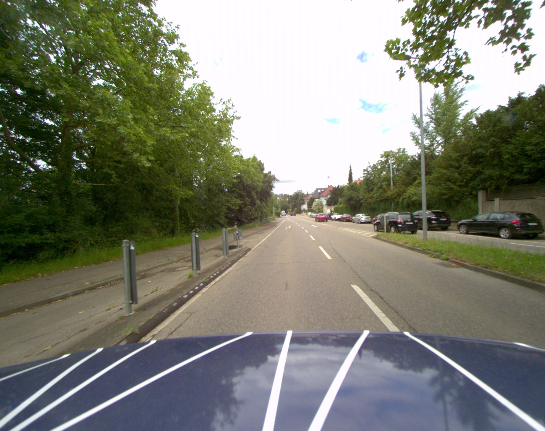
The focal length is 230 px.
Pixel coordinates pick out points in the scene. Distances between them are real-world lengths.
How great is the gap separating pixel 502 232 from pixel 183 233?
22548 millimetres

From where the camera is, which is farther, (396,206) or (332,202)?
(332,202)

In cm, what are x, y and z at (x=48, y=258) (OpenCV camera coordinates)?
(-783, 152, 868)

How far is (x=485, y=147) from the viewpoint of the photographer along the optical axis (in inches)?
615

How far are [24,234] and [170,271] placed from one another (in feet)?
18.3

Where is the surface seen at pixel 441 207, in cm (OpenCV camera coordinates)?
(1588, -73, 1993)

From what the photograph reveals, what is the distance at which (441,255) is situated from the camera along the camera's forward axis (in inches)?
280

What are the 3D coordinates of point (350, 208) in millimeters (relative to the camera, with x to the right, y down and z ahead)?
(15858, -1467, 44098)

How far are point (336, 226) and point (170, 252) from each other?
61.5 feet

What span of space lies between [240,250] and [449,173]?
18103 millimetres

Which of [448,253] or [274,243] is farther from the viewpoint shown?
[274,243]

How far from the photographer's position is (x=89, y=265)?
8410 millimetres

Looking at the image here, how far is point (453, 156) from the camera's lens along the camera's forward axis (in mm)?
17374

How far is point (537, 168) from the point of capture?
1255cm

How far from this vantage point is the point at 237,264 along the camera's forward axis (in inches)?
332

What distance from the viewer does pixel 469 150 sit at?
53.4 feet

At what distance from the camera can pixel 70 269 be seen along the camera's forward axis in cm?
805

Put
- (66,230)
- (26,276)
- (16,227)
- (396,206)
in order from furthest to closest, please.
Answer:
(396,206), (66,230), (16,227), (26,276)

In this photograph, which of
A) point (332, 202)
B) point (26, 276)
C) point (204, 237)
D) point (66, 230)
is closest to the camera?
point (26, 276)

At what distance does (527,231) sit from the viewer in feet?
35.6

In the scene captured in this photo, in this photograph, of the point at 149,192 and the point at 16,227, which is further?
the point at 149,192

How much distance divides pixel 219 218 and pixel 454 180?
821 inches

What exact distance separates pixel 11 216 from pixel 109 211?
9163 mm
